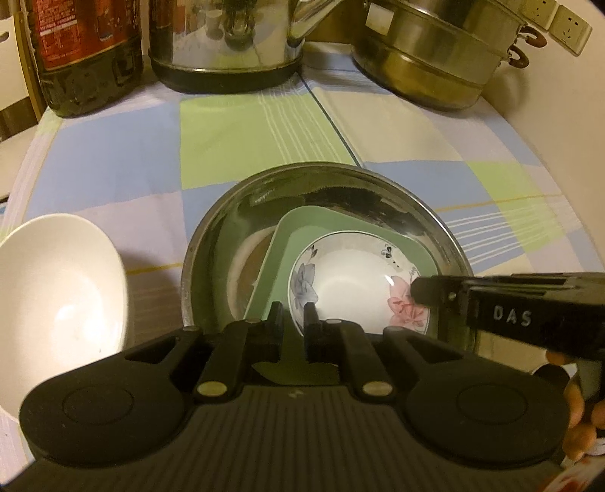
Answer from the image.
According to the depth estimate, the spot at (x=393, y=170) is 286 mm from the camera.
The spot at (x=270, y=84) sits 328 mm from the camera.
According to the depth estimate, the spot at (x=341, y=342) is 93 mm from the camera.
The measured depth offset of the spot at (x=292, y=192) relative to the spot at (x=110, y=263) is 94 mm.
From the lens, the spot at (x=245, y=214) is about 193 mm away.
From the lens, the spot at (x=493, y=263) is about 242 mm away.
